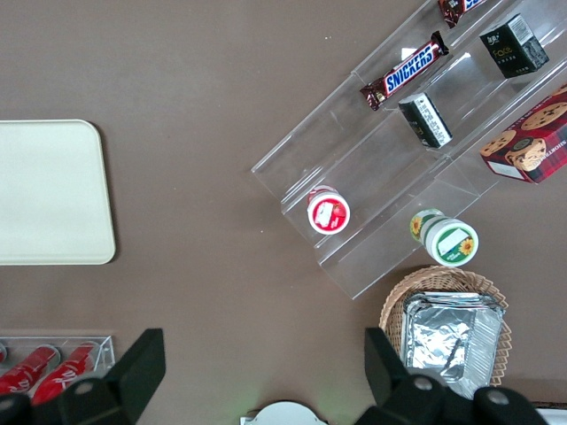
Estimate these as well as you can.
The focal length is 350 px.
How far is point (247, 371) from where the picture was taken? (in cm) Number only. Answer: 69.3
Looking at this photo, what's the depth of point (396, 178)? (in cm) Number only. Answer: 59.6
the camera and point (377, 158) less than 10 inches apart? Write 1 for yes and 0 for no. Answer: 0
